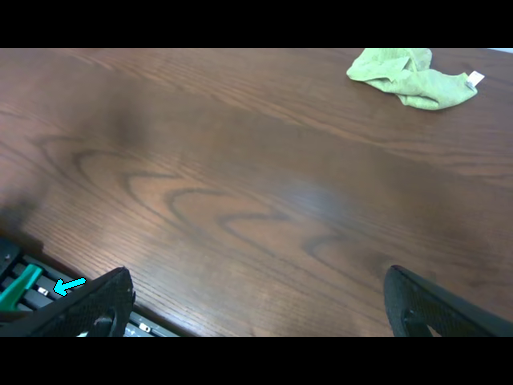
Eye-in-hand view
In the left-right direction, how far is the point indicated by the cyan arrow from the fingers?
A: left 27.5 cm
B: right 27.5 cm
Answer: A: left 27.5 cm
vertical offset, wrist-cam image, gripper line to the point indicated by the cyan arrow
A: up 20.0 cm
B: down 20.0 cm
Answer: B: down 20.0 cm
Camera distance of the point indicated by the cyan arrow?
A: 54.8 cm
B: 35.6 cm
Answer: B: 35.6 cm
